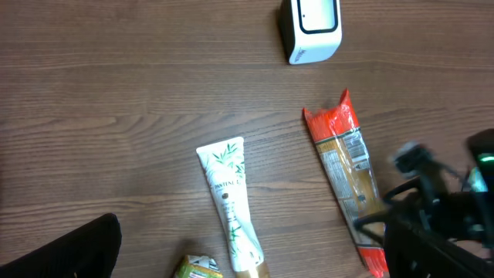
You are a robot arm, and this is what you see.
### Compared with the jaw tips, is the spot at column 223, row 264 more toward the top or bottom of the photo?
bottom

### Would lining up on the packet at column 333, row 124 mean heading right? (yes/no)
yes

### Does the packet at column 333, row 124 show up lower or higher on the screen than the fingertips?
higher

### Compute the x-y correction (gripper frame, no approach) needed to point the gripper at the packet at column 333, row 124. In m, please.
0.139 to the right, 0.087 down

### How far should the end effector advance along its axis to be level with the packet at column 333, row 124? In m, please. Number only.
0.308

